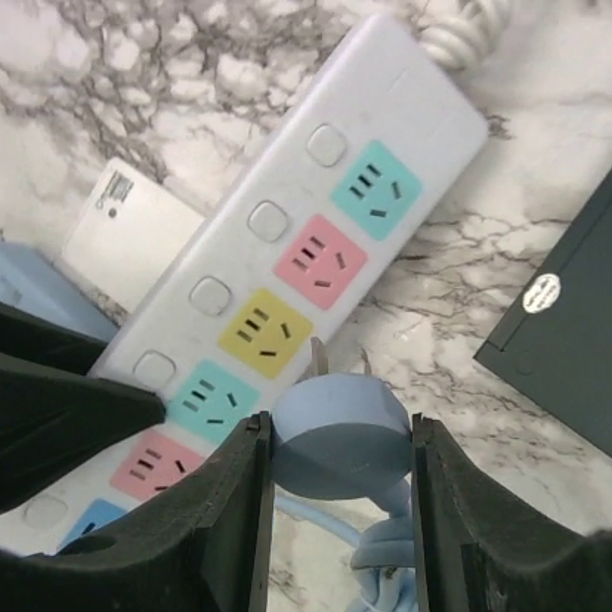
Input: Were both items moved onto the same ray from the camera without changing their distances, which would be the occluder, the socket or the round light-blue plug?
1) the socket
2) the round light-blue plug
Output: 2) the round light-blue plug
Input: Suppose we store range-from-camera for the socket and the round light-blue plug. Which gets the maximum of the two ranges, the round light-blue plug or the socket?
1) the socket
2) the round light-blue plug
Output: 1) the socket
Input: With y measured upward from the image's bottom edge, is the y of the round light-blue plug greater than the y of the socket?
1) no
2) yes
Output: 1) no
